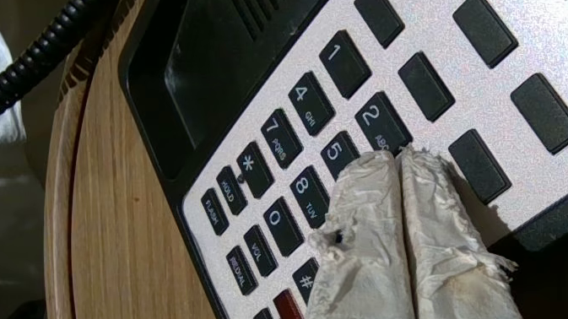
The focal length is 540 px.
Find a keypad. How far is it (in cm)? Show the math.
Pixel: (278, 217)
Opposite edges: (272, 205), (294, 250)
Span in pixels = sqrt((294 - 272)**2 + (250 - 205)**2) = 50 px
True span ~ 1.6 cm
Distance from the camera = focal length * true span / span in pixels = 540 * 1.6 / 50 = 17.3 cm
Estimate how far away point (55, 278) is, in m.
0.31
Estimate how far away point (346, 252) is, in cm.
9.5
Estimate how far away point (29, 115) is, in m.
0.46
